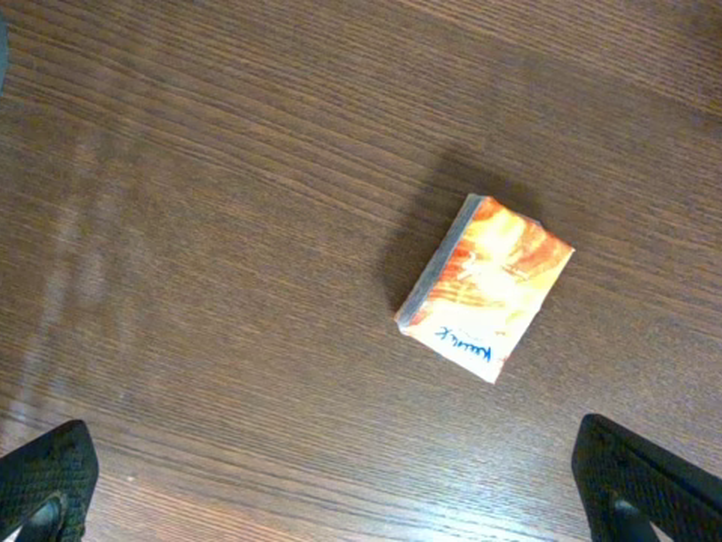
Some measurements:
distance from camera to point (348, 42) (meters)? approx. 0.241 metres
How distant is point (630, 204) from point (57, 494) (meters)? approx. 0.268 metres
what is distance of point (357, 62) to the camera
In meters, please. approx. 0.242 metres
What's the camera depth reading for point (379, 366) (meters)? approx. 0.258 metres
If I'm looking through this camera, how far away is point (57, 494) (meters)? approx. 0.080 metres
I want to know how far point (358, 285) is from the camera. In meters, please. approx. 0.253 metres
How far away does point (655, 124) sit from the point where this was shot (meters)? approx. 0.251 metres
